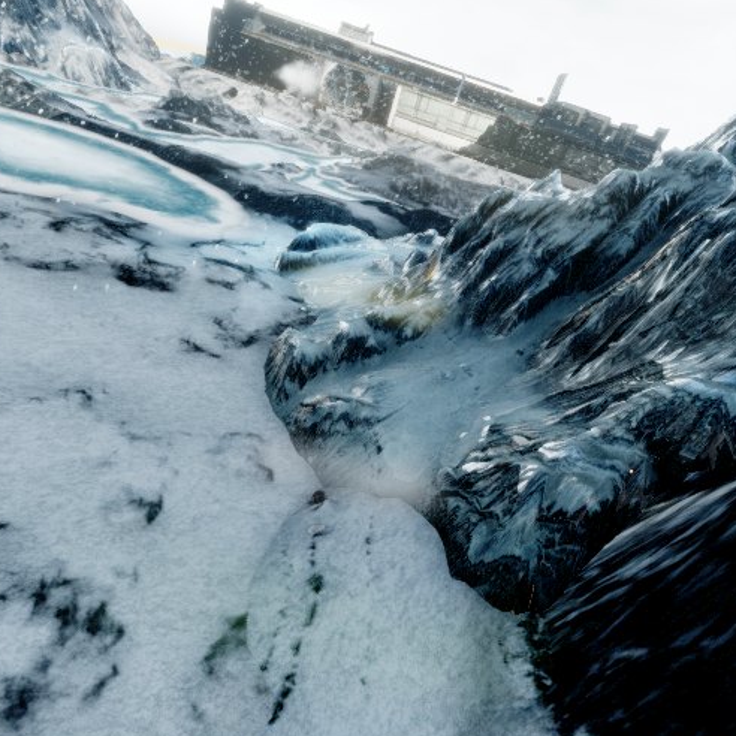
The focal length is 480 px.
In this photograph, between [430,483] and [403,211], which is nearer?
[430,483]

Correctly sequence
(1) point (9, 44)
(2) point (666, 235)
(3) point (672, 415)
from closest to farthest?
(3) point (672, 415)
(2) point (666, 235)
(1) point (9, 44)

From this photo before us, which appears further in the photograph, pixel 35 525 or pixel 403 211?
pixel 403 211

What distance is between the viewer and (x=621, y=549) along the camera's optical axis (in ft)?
11.1

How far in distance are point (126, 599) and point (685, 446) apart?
4.30 metres

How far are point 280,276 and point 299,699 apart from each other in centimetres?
786

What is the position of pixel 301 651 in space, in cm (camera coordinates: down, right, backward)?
(216, -51, -362)

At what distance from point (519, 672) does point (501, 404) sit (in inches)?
95.6

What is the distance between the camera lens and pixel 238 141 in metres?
21.6

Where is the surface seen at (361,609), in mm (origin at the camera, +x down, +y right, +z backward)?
(1964, -58, -3869)

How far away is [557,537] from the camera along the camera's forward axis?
143 inches

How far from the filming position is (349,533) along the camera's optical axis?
4.48 meters

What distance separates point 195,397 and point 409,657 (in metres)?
3.99

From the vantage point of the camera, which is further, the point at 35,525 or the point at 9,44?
the point at 9,44

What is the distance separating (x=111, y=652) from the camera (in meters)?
3.32

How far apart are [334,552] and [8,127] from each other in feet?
56.2

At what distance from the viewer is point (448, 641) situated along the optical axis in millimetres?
3691

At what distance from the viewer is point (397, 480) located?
4.87 m

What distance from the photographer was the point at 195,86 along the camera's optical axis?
29627mm

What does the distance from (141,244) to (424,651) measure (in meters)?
8.41

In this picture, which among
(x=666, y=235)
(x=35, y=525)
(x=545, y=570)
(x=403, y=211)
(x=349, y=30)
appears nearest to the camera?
(x=545, y=570)

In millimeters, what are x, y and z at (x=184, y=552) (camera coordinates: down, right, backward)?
(1630, -1618, -4177)

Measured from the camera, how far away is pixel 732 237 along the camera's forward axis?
4.01 metres
